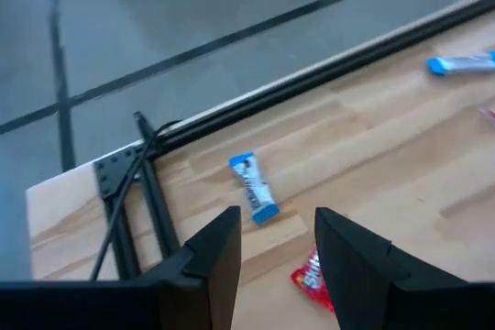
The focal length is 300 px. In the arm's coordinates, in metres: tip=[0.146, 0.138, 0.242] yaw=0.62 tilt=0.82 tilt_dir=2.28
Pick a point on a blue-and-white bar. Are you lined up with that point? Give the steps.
Blue-and-white bar: pixel (254, 187)
Going straight down, the gripper lands at: (283, 286)
Error right in the picture ≈ -0.029 m
Error up in the picture ≈ 0.112 m
Picture right, in the arm's axes = (cos(yaw), sin(yaw)) = (cos(0.62), sin(0.62)) = (0.814, 0.581)
Picture up, in the arm's axes = (-sin(yaw), cos(yaw)) = (-0.581, 0.814)
Move = error right × picture right + error up × picture up = -0.029 × (0.814, 0.581) + 0.112 × (-0.581, 0.814) = (-0.089, 0.074) m
Goal = tip + move = (0.146, 0.138) + (-0.089, 0.074) = (0.057, 0.212) m
Distance to move = √((-0.089)² + 0.074²) = 0.116 m
Lined up (within 0.02 m)? 0.116 ≥ 0.02, so no
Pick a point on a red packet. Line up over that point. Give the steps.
Red packet: pixel (313, 276)
Going straight down, the gripper lands at: (283, 286)
Error right in the picture ≈ 0.032 m
Error up in the picture ≈ 0.008 m
Picture right, in the arm's axes = (cos(yaw), sin(yaw)) = (cos(0.62), sin(0.62)) = (0.814, 0.581)
Picture up, in the arm's axes = (-sin(yaw), cos(yaw)) = (-0.581, 0.814)
Move = error right × picture right + error up × picture up = 0.032 × (0.814, 0.581) + 0.008 × (-0.581, 0.814) = (0.021, 0.025) m
Goal = tip + move = (0.146, 0.138) + (0.021, 0.025) = (0.167, 0.163) m
Distance to move = √(0.021² + 0.025²) = 0.033 m
Lined up to begin with (within 0.02 m)? 0.033 ≥ 0.02, so no
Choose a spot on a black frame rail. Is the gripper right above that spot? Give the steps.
Black frame rail: pixel (323, 77)
Going straight down, the gripper lands at: (283, 286)
Error right in the picture ≈ 0.072 m
Error up in the picture ≈ 0.284 m
Picture right, in the arm's axes = (cos(yaw), sin(yaw)) = (cos(0.62), sin(0.62)) = (0.814, 0.581)
Picture up, in the arm's axes = (-sin(yaw), cos(yaw)) = (-0.581, 0.814)
Move = error right × picture right + error up × picture up = 0.072 × (0.814, 0.581) + 0.284 × (-0.581, 0.814) = (-0.106, 0.273) m
Goal = tip + move = (0.146, 0.138) + (-0.106, 0.273) = (0.040, 0.411) m
Distance to move = √((-0.106)² + 0.273²) = 0.293 m
Lined up (within 0.02 m)? 0.293 ≥ 0.02, so no
